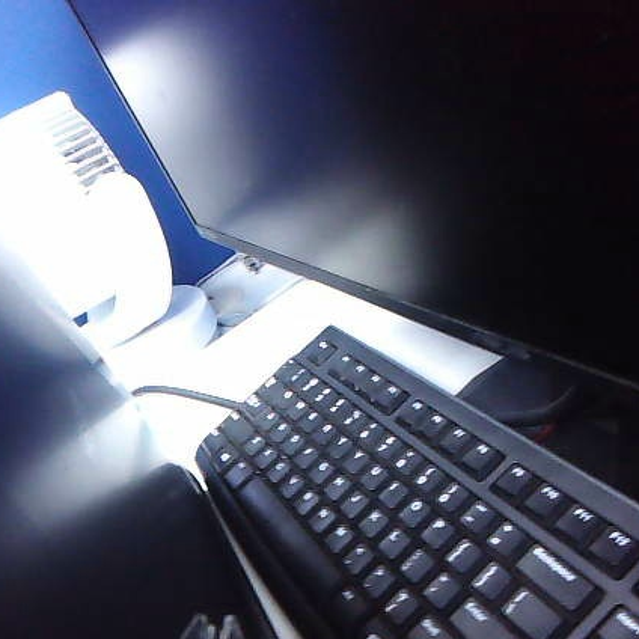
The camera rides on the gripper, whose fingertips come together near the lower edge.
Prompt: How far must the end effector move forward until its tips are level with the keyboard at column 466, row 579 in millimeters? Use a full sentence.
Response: In the pointing direction, the distance still to close between the jaws and the keyboard at column 466, row 579 is 157 mm.

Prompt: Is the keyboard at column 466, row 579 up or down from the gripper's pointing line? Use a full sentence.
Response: To aim directly at the keyboard at column 466, row 579, the end effector must shift, in its own frame, down.

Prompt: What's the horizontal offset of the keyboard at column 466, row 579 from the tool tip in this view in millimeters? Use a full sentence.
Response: The off-center distance of the keyboard at column 466, row 579 from the gripper centerline is 92 mm right.

